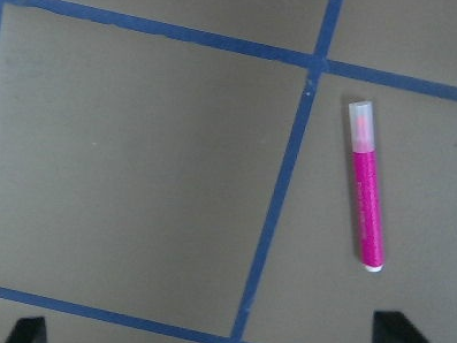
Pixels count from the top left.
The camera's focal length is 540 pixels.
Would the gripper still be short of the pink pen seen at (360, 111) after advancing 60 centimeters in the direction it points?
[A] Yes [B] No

[B]

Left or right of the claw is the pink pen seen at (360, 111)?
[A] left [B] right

[B]

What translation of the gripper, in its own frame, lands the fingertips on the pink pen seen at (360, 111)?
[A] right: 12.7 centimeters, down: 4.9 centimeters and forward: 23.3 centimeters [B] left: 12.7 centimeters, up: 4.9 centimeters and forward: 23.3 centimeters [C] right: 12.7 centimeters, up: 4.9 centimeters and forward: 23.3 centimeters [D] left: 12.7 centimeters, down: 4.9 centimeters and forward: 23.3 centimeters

[C]

